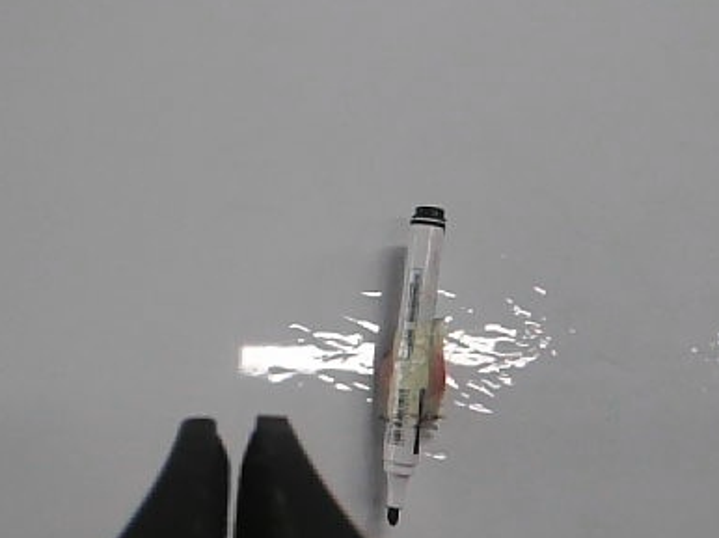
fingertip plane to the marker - 0.239m
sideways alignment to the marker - 0.080m right
